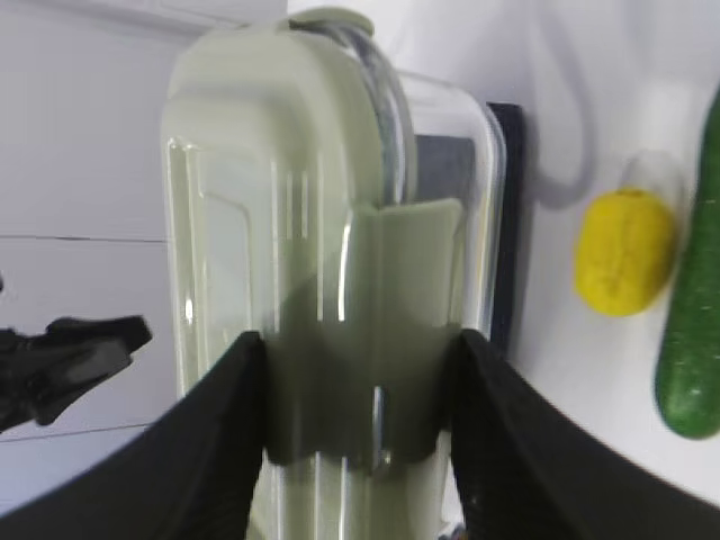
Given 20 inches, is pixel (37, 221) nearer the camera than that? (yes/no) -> no
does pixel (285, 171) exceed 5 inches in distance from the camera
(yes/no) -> no
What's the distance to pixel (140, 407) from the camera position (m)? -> 1.208 meters
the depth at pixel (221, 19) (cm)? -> 102.2 centimeters
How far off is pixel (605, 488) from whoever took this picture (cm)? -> 6.5 centimeters
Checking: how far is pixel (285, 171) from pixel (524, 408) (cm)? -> 5.4 centimeters
